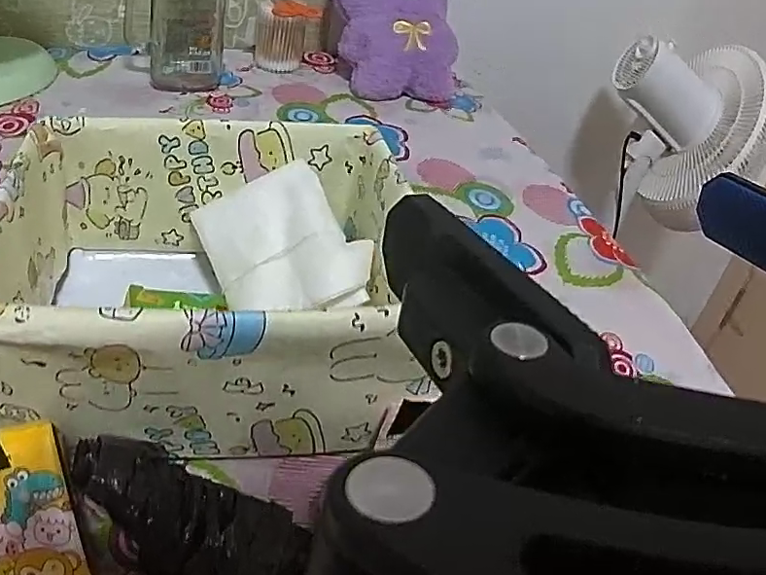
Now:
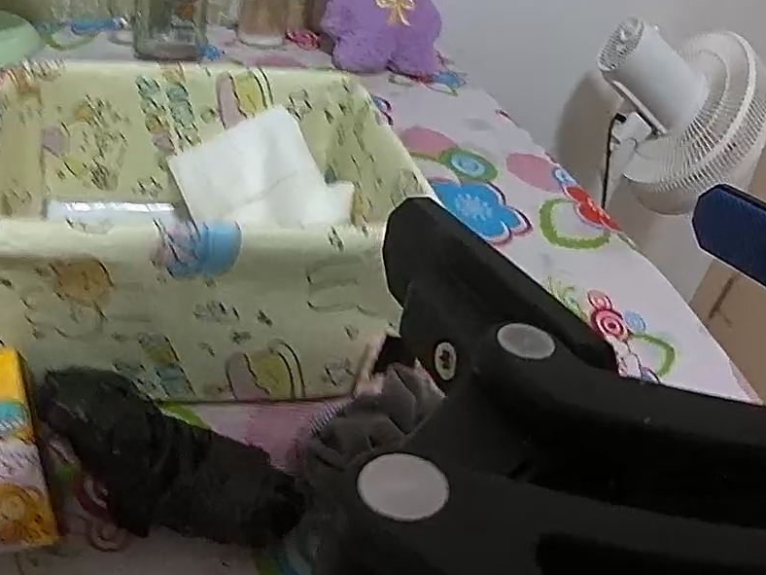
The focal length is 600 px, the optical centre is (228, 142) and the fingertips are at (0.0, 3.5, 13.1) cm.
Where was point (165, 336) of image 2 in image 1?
[194, 407]
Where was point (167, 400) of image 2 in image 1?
[193, 457]
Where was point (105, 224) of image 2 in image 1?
[133, 308]
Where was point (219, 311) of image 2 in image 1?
[245, 385]
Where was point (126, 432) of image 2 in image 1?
[159, 502]
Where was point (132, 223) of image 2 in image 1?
[160, 304]
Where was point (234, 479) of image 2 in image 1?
[259, 540]
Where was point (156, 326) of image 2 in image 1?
[186, 399]
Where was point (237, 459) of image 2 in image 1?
[262, 519]
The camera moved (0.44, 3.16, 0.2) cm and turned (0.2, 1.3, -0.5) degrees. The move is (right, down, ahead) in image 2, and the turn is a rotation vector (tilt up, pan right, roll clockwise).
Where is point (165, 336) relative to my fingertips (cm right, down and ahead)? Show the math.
Match in image 1: (194, 407)
Lens distortion: too large to triangulate
Depth by eye: about 21.7 cm
Right of the camera: about -2.4 cm
Down from the camera: about 7.3 cm
Offset = (right, down, depth) - fingertips = (-2.4, 7.3, 21.7) - (0.0, 3.5, 13.1) = (-2.4, 3.8, 8.6) cm
Between the fingers? no
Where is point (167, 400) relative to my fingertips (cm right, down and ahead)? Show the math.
Match in image 1: (193, 457)
Lens distortion: too large to triangulate
Depth by eye: about 24.0 cm
Right of the camera: about -2.6 cm
Down from the camera: about 11.1 cm
Offset = (right, down, depth) - fingertips = (-2.6, 11.1, 24.0) - (0.0, 3.5, 13.1) = (-2.6, 7.6, 10.9) cm
Between the fingers? no
